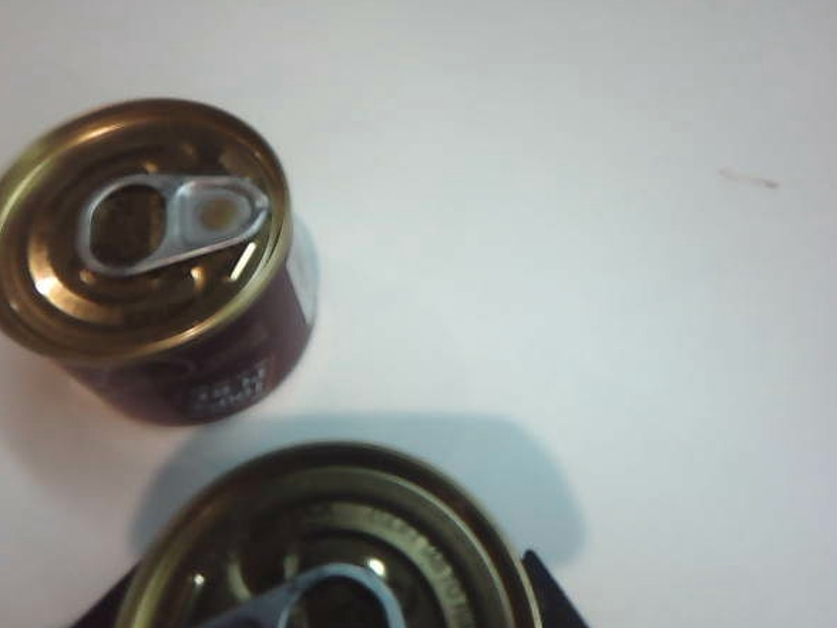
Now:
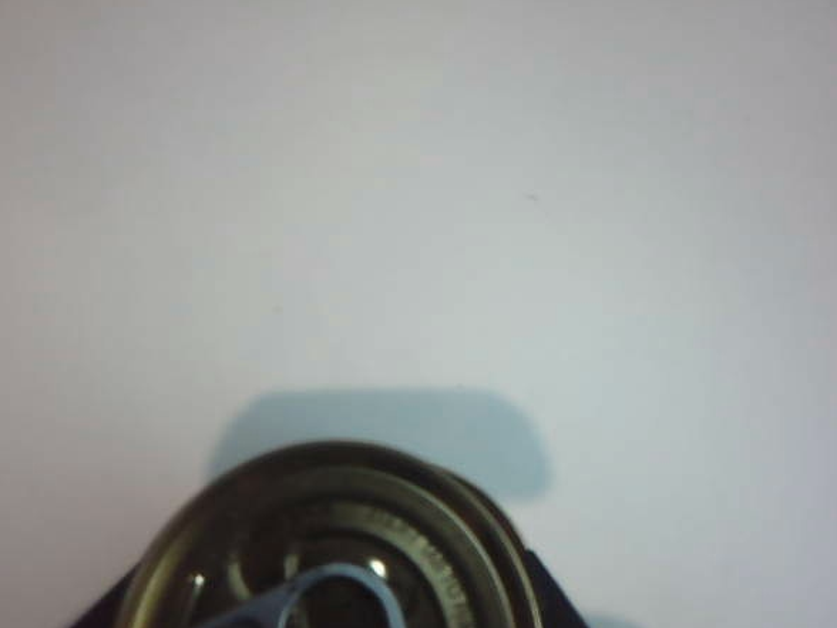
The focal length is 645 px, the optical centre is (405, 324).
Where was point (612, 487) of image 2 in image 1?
[412, 194]
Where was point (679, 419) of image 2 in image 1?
[479, 131]
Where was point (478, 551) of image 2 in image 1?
on the gripper
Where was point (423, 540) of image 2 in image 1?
moved
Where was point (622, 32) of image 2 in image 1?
out of view
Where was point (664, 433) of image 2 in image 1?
[464, 144]
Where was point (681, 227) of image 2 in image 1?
out of view
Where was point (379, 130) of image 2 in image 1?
out of view
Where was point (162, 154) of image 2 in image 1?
out of view
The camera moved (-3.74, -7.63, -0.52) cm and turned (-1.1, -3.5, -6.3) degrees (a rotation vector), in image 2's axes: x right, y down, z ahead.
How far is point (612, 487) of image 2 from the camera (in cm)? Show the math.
Same point in image 1: (412, 194)
Lens distortion: small
With the camera's turn undone = (412, 194) rotated by (1.1, 3.5, 6.3) degrees = (467, 184)
Parallax in y = 184 - 487 = -303 px
Pixels from centre = 184 - 324 = -140 px
Depth = (focal length * move down - pixels from centre * move ahead) / parallax = (645 * (-7.63) - (-140) * (-0.52)) / (-303) = (-4921.35 - 72.8) / (-303) = -4994.15 / (-303) = 16.5 cm
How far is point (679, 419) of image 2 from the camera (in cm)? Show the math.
Same point in image 1: (479, 131)
Lens distortion: small
With the camera's turn undone = (479, 131) rotated by (1.1, 3.5, 6.3) degrees = (542, 127)
Parallax in y = 127 - 419 = -292 px
Pixels from centre = 127 - 324 = -197 px
Depth = (focal length * move down - pixels from centre * move ahead) / parallax = (645 * (-7.63) - (-197) * (-0.52)) / (-292) = (-4921.35 - 102.44) / (-292) = -5023.79 / (-292) = 17.2 cm
